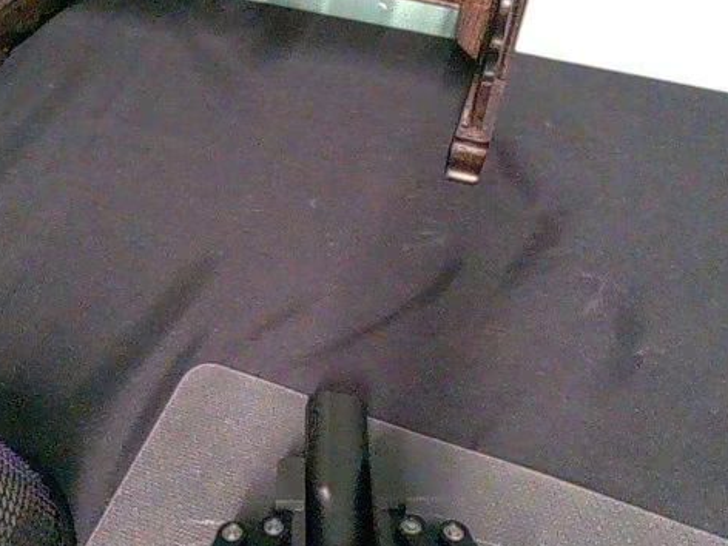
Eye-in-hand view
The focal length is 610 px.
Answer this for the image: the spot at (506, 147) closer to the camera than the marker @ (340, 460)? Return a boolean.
False
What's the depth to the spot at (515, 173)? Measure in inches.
Roughly 10.5 inches.
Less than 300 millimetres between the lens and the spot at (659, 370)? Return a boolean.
True
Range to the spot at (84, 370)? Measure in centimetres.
Roughly 20.1 centimetres.
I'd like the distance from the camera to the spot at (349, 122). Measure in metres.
Roughly 0.282 metres.
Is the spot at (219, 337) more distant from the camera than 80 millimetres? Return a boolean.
True
